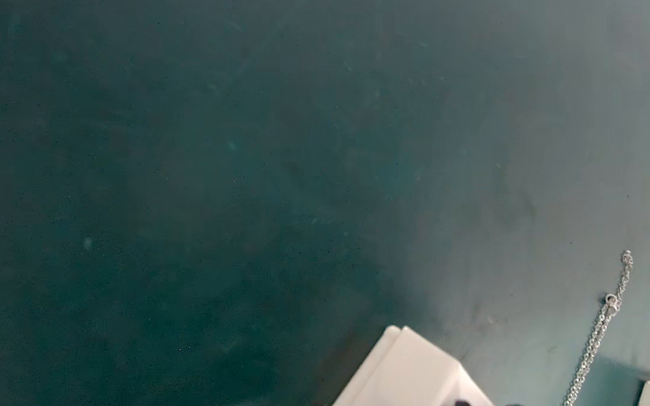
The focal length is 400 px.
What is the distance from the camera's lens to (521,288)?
0.144 m

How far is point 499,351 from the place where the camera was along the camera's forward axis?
14.3 cm

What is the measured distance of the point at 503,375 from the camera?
0.479ft

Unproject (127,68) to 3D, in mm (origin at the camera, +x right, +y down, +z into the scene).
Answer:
(-37, -24, 85)

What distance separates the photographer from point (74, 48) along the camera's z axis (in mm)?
81

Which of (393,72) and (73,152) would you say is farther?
(393,72)

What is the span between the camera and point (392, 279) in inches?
4.62

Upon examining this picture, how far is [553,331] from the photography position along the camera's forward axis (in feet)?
0.514

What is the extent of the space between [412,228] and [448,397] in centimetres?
4.6

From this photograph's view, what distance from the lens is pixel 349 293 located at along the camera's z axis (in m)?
0.112

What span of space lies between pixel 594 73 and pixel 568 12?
0.090 feet

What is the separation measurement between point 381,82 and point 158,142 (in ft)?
0.182

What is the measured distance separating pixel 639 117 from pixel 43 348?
224mm

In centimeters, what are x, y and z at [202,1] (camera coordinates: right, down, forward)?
(-2.4, -3.9, 8.8)

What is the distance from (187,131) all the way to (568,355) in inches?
6.88

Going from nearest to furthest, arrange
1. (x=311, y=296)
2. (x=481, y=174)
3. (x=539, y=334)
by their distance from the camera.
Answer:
(x=311, y=296)
(x=481, y=174)
(x=539, y=334)

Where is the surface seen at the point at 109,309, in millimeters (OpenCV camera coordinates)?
(-42, 20, 89)

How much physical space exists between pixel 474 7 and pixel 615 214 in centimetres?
11.8

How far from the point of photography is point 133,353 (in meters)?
0.091

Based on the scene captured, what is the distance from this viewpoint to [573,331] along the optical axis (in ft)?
0.538

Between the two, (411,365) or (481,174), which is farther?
(481,174)

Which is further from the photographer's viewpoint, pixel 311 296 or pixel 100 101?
pixel 311 296

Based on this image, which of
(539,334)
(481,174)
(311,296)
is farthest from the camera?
(539,334)
